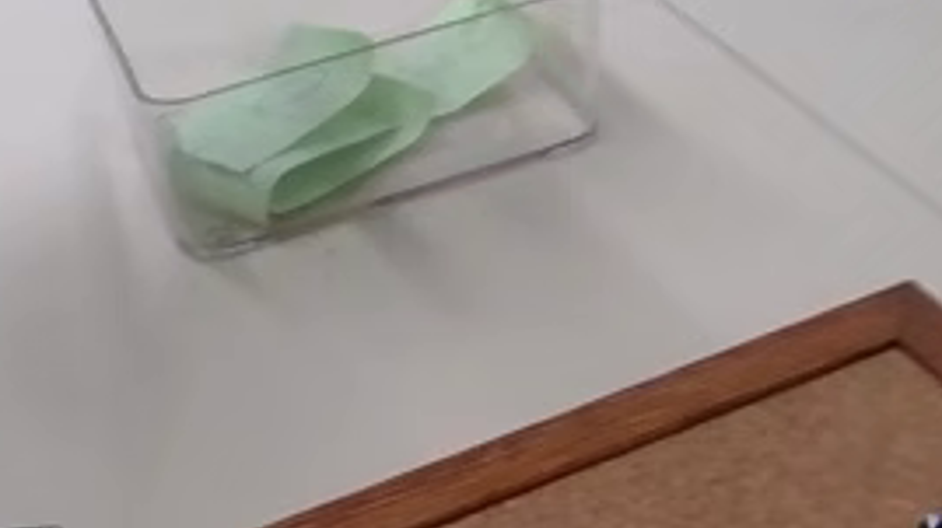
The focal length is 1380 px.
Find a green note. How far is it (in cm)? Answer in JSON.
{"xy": [471, 43], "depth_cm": 41.9}
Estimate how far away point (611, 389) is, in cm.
34.4
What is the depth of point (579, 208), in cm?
40.6
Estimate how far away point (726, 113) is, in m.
0.432
